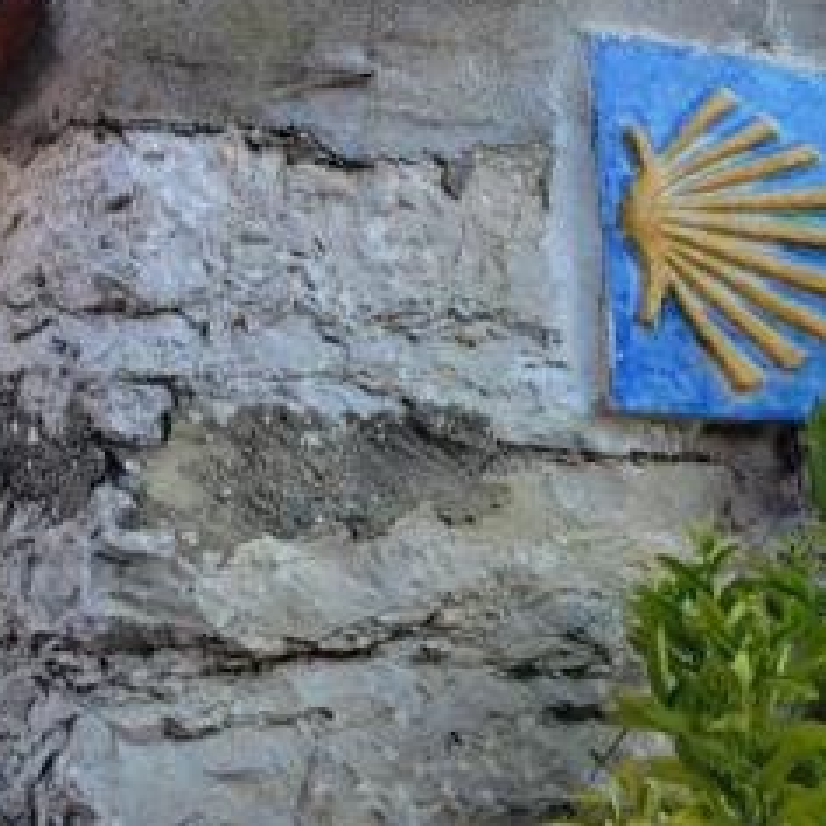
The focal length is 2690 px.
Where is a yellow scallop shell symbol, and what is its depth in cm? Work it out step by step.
Pixel: (740, 239)
Endpoints: (638, 127), (803, 362)
Size in pixels = √((803 − 638)² + (362 − 127)²) = 287 px
Real size ≈ 18.3 cm
Distance = focal length × real size / size in pixels = 2690 × 18.3 / 287 = 171.5 cm
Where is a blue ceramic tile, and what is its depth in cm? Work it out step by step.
Pixel: (747, 236)
Endpoints: (670, 43), (810, 407)
Size in pixels = √((810 − 670)² + (407 − 43)²) = 390 px
Real size ≈ 25.1 cm
Distance = focal length × real size / size in pixels = 2690 × 25.1 / 390 = 173.1 cm
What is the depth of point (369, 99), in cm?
166.5
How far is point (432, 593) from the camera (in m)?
1.61
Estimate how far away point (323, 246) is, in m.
1.63
